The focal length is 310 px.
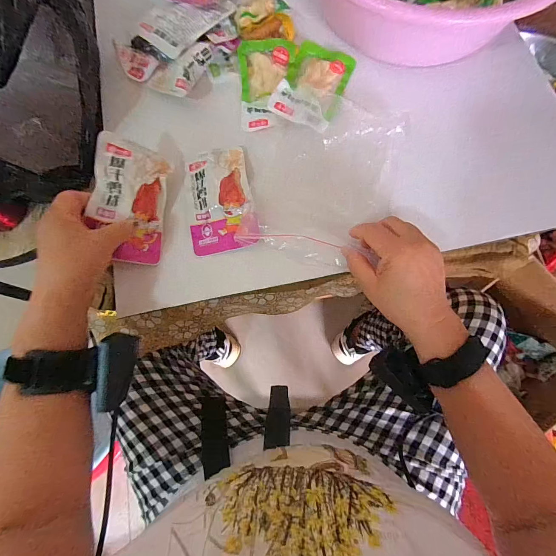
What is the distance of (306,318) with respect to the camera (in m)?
0.845

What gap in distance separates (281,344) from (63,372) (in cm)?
62.2

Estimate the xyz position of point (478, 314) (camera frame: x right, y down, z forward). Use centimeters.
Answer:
(26.2, 4.8, 40.0)

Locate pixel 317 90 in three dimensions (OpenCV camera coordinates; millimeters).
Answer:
(53, -248, 407)

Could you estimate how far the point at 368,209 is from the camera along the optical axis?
14.46 inches

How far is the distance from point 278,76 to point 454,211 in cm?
29.0

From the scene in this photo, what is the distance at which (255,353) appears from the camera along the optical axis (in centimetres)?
84.5

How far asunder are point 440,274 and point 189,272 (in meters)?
0.265

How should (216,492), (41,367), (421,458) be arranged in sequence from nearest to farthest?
(216,492), (41,367), (421,458)

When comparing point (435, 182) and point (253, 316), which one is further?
point (253, 316)

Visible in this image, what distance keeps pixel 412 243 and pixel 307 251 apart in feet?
0.369

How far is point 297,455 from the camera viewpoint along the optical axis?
300mm

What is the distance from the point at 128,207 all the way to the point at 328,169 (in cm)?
23.4

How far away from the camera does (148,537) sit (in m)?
0.213

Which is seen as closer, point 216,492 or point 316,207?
point 216,492

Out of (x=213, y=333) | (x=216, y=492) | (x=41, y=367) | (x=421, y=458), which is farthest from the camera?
(x=213, y=333)

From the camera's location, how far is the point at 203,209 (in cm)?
36.7

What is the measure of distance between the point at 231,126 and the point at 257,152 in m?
0.057

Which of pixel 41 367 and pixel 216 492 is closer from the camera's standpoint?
pixel 216 492

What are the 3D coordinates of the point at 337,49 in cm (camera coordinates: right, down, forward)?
(8.5, -32.7, 44.0)

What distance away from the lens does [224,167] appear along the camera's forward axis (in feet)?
1.253

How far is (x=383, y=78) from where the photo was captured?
42.5 centimetres

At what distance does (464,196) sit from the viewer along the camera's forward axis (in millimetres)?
388
